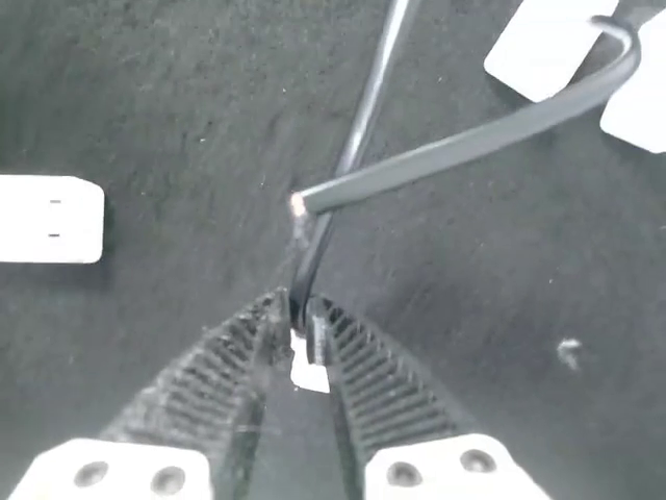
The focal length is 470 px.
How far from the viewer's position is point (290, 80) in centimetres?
18.5

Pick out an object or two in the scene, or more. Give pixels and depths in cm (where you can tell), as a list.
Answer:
- thin black cord (355,135)
- small white plug (304,370)
- white two-slot block (47,218): 16.6 cm

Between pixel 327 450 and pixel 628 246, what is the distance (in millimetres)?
142

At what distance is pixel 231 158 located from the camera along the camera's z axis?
0.184m

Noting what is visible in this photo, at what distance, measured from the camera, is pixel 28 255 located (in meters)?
0.168

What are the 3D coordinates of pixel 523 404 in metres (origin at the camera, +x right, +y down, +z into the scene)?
(0.077, 0.063, 0.185)

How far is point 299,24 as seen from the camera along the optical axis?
0.610ft

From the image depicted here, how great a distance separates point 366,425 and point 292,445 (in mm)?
83

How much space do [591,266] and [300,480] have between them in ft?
0.462

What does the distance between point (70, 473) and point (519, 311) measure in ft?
0.516

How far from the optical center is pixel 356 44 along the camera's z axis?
186mm

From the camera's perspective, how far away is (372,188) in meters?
0.127

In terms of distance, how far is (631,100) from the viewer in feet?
0.606

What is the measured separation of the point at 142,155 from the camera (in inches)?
7.20

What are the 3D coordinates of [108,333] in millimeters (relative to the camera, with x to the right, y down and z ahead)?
(-83, 35, 181)
